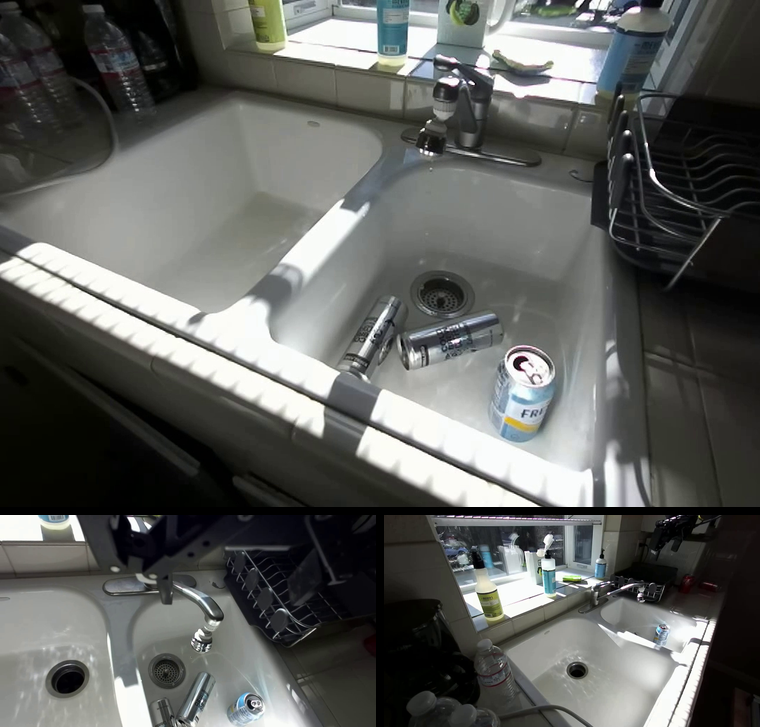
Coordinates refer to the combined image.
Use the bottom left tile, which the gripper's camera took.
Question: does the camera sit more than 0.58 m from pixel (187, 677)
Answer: nope

